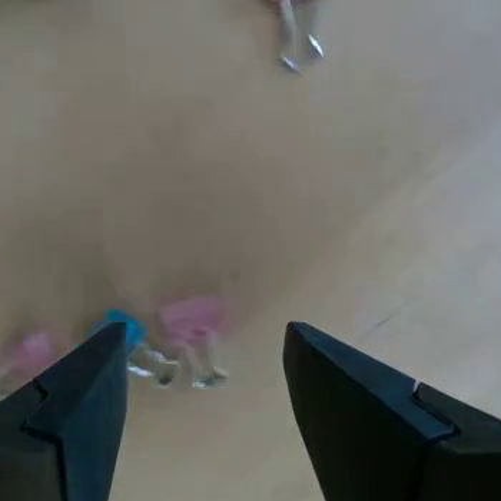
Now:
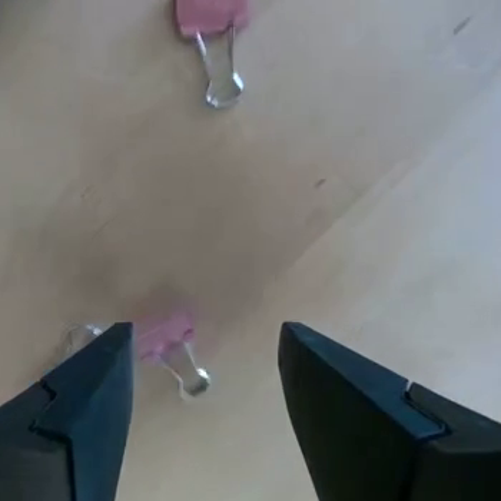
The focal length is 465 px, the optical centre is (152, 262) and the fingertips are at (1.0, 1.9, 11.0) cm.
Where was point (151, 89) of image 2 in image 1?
[232, 52]
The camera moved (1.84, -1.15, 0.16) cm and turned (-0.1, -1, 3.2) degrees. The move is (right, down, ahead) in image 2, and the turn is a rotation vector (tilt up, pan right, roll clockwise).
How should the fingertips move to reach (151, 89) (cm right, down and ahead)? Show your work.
In image 1: (232, 52)
Lens distortion: small
Corrected for the turn = (232, 52) rotated by (0.1, 1, -3.2) degrees = (229, 46)
Shift in x = 229 − 151 = 78 px
Pixels from centre = 229 − 152 = 77 px
Depth = (focal length × move right − pixels from centre × move ahead) ÷ shift = (465 × 1.84 − 77 × 0.16) ÷ 78 = (855.6 − 12.32) ÷ 78 = 843.28 ÷ 78 = 10.8 cm
Right of the camera = (x − centre x) × depth ÷ focal length = (151 − 152) × 10.8 ÷ 465 = 0.0 cm
Down from the camera = (y − centre y) × depth ÷ focal length = (89 − 262) × 10.8 ÷ 465 = -4.0 cm
From the fingertips = (right, down, depth) − fingertips = (0.0, -4.0, 10.8) − (1.0, 1.9, 11.0) = (-1.0, -5.9, -0.2) cm
Between the fingers? no
